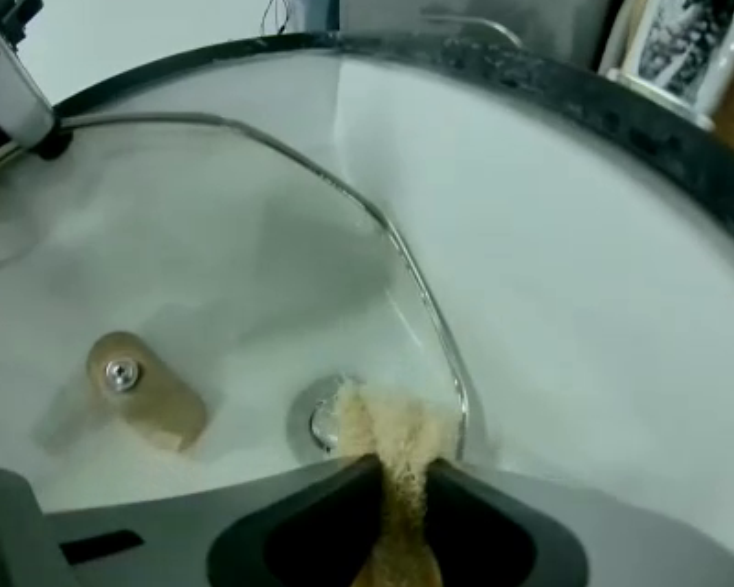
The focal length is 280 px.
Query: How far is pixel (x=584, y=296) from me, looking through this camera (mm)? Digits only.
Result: 76
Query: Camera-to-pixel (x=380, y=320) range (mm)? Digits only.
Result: 182
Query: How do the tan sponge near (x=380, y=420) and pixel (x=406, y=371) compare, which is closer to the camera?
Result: tan sponge near (x=380, y=420)
